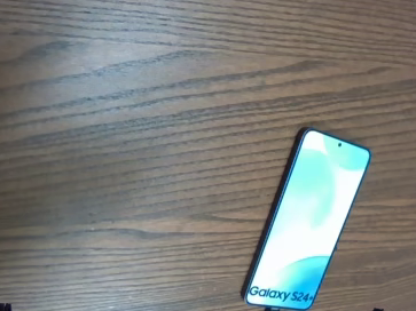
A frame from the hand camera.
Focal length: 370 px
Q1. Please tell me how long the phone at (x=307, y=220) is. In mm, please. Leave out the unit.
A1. 155

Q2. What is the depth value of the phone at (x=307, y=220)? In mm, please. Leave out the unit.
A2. 318

